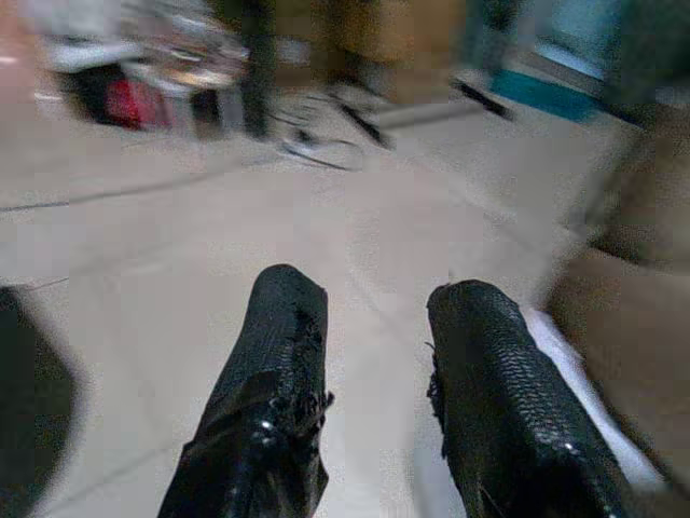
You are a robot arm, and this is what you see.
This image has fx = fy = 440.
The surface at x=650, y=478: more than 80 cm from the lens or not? No.
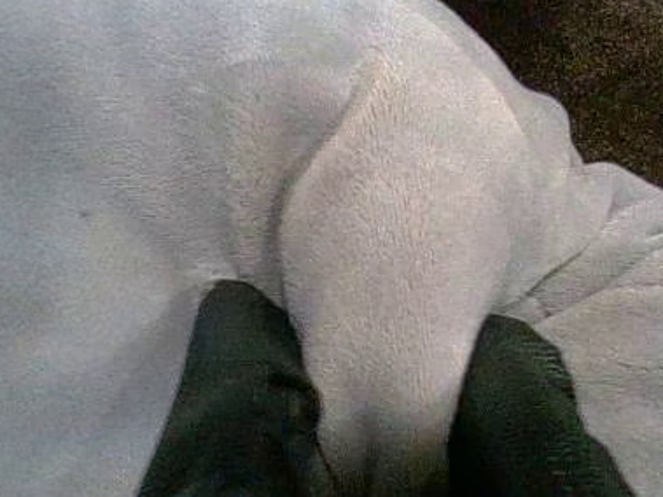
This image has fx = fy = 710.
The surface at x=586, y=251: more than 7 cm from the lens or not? Yes.
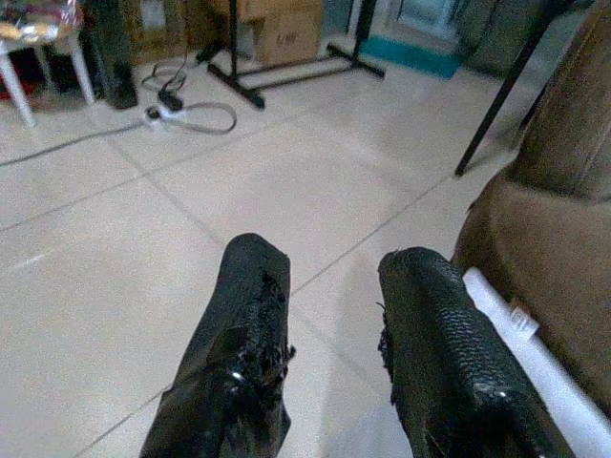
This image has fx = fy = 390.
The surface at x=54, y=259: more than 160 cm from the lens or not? No.
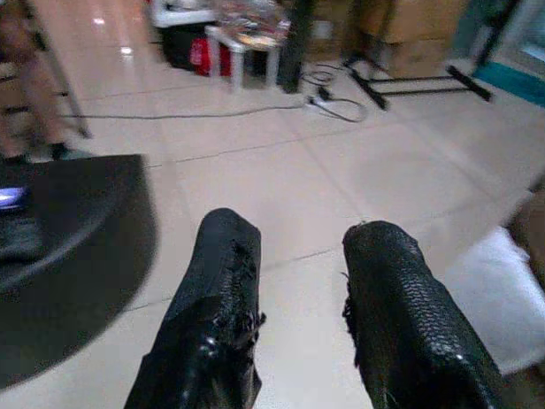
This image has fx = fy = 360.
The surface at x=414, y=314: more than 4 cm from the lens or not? Yes.
